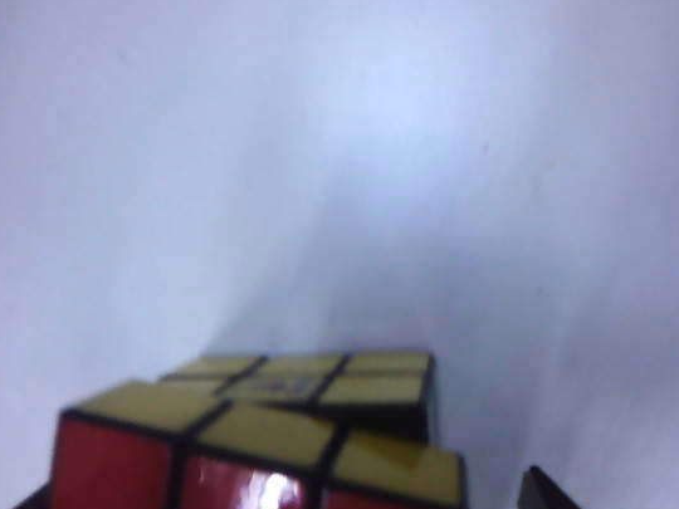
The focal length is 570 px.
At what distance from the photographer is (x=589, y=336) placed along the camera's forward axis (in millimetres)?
122

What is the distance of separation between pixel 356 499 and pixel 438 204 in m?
0.07

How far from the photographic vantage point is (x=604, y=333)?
4.79 inches

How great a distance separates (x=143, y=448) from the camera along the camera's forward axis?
0.08 metres

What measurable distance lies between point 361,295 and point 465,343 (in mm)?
26

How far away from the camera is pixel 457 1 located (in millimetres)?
125

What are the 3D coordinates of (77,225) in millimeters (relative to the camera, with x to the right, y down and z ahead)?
(-66, -7, 146)

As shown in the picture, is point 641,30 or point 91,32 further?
point 91,32

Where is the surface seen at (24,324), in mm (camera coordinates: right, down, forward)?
(-81, 18, 150)

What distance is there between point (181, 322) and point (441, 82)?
0.08m

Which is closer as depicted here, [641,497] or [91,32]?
[641,497]

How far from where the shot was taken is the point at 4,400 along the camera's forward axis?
152mm

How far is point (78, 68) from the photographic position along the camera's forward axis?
14.4 centimetres

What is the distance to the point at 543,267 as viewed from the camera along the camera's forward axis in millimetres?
123

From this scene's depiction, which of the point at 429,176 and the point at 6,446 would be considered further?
the point at 6,446

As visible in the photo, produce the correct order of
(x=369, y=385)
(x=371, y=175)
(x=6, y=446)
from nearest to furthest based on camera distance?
(x=369, y=385) → (x=371, y=175) → (x=6, y=446)

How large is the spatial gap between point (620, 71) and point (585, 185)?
0.081 ft

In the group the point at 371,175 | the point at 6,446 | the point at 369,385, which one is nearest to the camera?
the point at 369,385

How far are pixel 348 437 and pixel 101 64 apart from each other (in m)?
0.11

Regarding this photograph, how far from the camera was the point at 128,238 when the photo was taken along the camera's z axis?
0.469ft

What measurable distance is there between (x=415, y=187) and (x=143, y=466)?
0.08m

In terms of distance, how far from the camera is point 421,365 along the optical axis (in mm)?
120

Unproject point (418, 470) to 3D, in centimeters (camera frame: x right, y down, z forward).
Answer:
(1.1, 3.1, 8.3)
